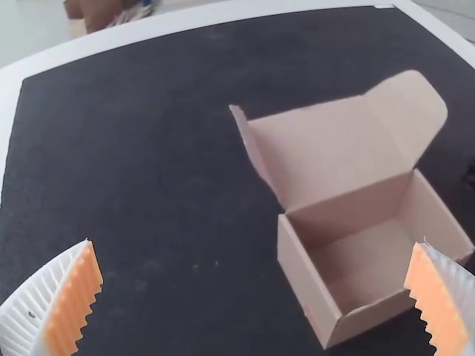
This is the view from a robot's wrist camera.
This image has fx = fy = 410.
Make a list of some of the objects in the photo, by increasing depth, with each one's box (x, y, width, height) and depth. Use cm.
- open cardboard box: [231, 71, 243, 277], 42.9 cm
- black object: [0, 7, 475, 349], 60.3 cm

